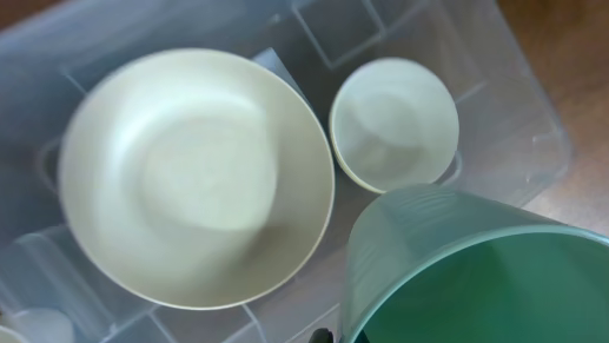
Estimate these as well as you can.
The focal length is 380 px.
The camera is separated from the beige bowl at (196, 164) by 34.0 cm.
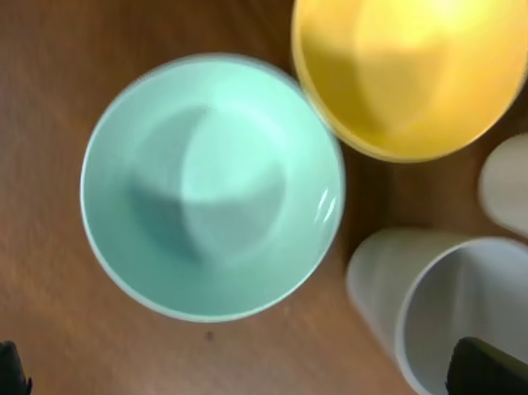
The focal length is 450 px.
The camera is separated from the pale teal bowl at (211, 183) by 24.8 cm.
